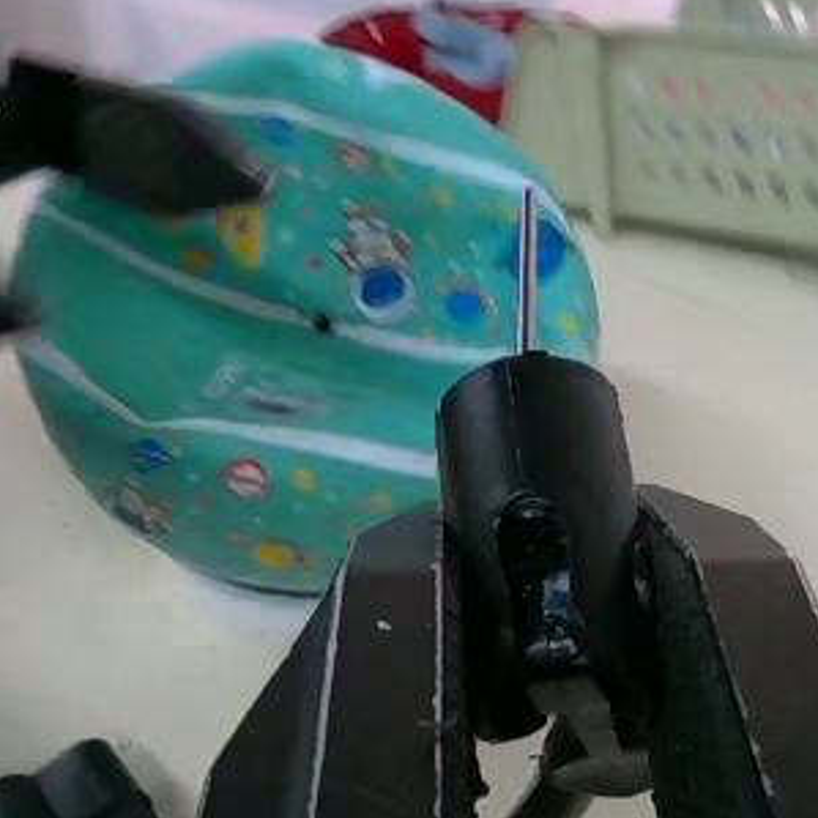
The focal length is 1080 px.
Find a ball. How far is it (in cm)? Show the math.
Location: (296, 335)
Opposite edges: (79, 477), (492, 127)
Size in the image = √((492 − 79)² + (477 − 127)²) = 541 px
True size ≈ 15.3 cm
Distance from the camera = focal length × true size ÷ size in the image = 1080 × 15.3 ÷ 541 = 30.5 cm
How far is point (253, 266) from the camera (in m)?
0.323
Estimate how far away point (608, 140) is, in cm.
57.3
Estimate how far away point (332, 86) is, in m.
0.309
